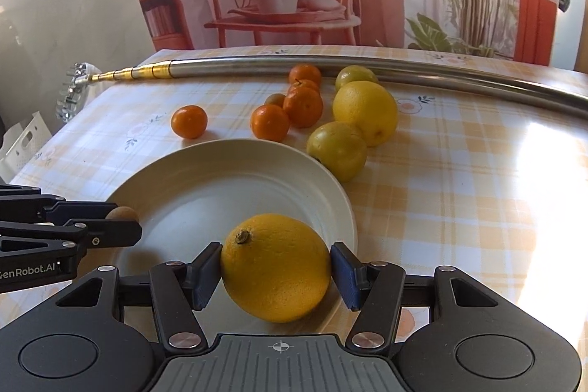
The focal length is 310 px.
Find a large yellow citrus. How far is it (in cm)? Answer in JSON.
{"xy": [275, 268], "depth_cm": 11.8}
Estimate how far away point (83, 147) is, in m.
0.37
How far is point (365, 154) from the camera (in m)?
0.23
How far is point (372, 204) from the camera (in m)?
0.23
